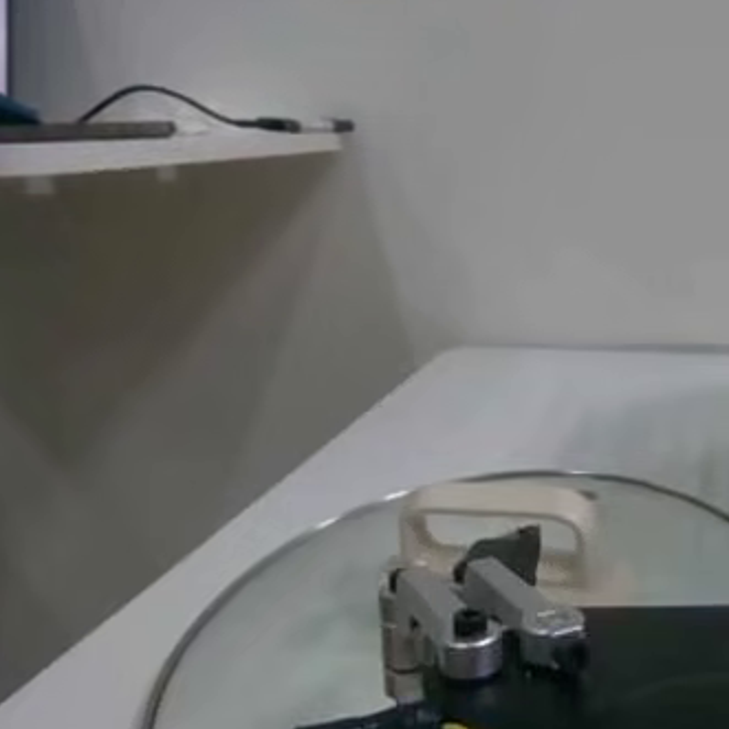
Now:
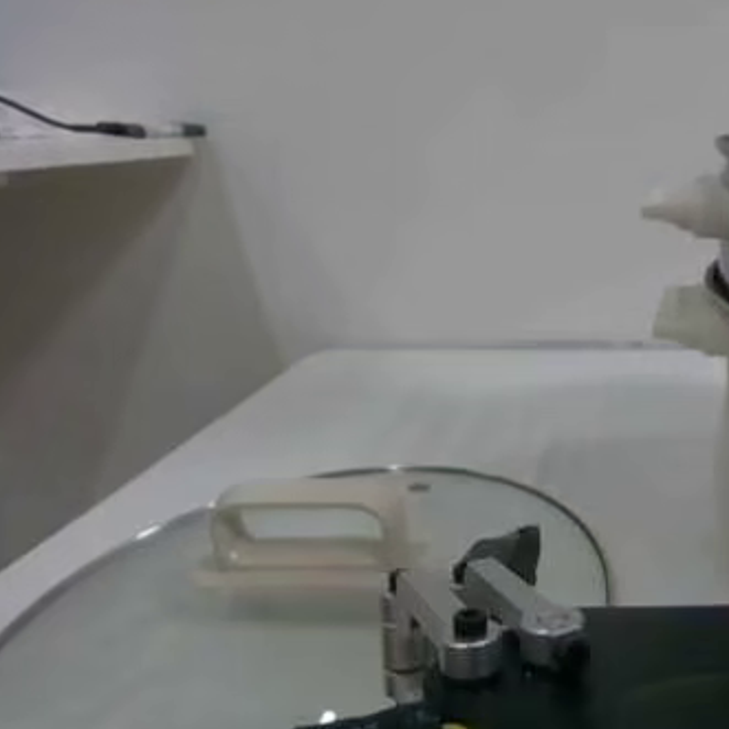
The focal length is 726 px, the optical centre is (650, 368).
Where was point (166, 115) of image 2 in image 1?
[318, 111]
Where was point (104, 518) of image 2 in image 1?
[270, 510]
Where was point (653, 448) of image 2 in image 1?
out of view
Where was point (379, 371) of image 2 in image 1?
[516, 369]
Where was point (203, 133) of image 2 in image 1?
[351, 128]
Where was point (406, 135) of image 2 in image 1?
[549, 129]
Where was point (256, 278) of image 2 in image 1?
[394, 273]
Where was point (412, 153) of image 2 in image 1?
[555, 147]
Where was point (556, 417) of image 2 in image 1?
[706, 424]
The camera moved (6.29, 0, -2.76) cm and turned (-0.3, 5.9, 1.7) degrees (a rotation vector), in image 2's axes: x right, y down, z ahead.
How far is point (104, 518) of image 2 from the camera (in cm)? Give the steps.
In image 1: (270, 510)
Lens distortion: too large to triangulate
Depth ≈ 44.4 cm
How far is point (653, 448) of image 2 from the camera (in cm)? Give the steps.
In image 1: out of view, so can't triangulate
Depth ≈ 53.4 cm
